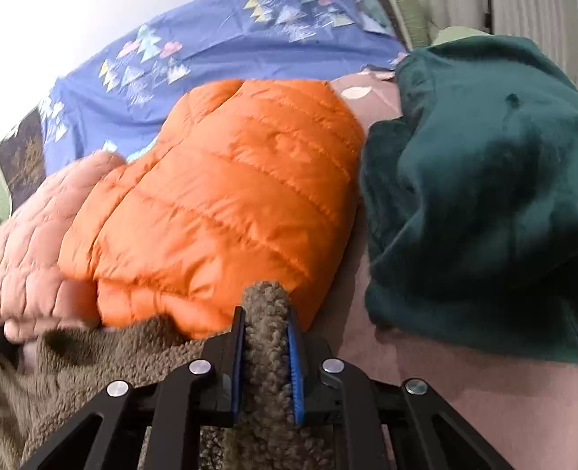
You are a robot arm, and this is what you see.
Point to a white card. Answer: This photo doesn't show any white card.
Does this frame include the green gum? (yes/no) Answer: no
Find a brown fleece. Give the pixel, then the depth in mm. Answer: (x=267, y=435), 69 millimeters
